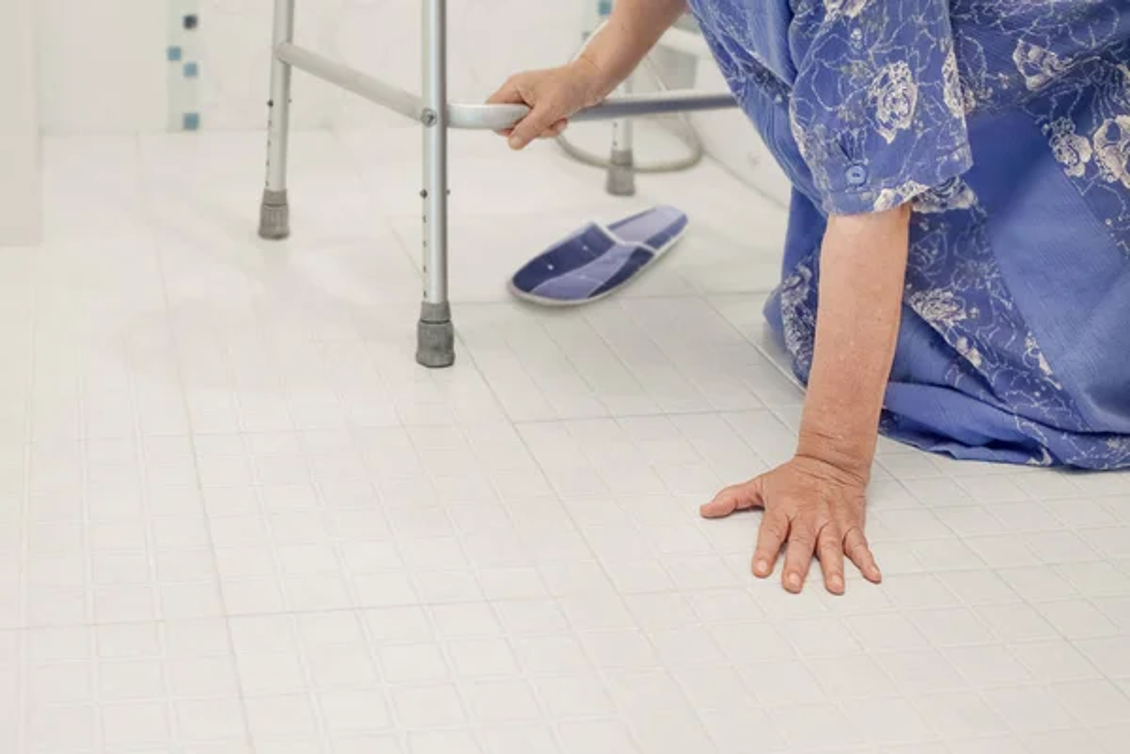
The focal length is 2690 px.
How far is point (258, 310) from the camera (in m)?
3.112
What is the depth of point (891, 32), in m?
2.542
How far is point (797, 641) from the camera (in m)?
2.441
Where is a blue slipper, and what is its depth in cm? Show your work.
Pixel: (599, 259)
Endpoints: (515, 295), (686, 219)
Size in the image = sqrt((686 - 515)^2 + (295 - 219)^2) = 187 px
True size: about 23.0 cm
Depth = focal length * true size / size in the image = 2690 * 23.0 / 187 = 330.9 cm
